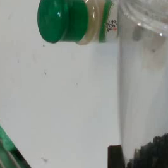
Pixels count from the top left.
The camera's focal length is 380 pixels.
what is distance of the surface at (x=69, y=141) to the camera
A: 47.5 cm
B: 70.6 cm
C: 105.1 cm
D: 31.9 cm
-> A
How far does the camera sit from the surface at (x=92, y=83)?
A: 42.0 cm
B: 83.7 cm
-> A
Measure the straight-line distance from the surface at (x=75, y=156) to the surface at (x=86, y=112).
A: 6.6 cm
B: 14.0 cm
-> A
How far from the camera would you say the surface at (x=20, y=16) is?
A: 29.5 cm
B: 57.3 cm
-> B
